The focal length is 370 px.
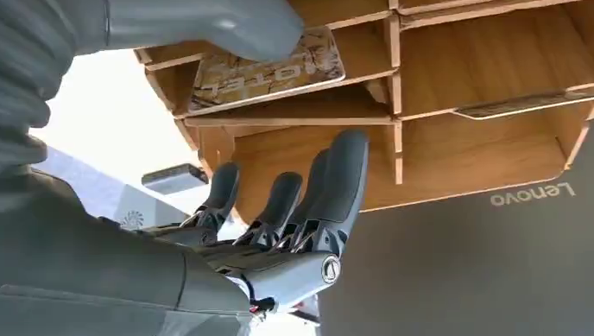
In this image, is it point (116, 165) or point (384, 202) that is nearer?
point (384, 202)

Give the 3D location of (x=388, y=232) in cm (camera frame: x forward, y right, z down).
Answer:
(30.4, 7.4, 5.3)

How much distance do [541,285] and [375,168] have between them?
0.492 feet

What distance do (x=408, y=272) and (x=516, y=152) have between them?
0.387ft

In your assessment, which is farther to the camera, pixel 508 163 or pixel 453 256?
pixel 453 256

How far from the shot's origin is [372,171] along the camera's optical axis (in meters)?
0.228

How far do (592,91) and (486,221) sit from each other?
0.139 metres

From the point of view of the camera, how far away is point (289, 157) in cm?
23.9

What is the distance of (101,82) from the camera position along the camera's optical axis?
323 mm

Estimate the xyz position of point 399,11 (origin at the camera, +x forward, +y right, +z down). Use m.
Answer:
(0.148, 0.041, -0.062)

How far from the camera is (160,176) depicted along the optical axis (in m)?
0.467

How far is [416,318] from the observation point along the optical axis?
262 millimetres

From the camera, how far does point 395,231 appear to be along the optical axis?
30.3 cm

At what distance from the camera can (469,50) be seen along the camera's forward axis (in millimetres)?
191

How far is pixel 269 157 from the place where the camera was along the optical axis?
0.790 feet

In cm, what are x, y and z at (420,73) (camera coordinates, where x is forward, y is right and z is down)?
(19.1, 6.3, -4.8)

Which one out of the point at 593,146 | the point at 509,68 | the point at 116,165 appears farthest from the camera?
the point at 116,165

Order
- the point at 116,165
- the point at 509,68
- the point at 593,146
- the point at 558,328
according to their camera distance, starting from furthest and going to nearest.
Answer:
the point at 116,165, the point at 593,146, the point at 558,328, the point at 509,68

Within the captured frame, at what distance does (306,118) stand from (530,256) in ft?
0.683

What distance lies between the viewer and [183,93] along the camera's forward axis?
0.580 feet

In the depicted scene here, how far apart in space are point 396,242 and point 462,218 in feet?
0.183
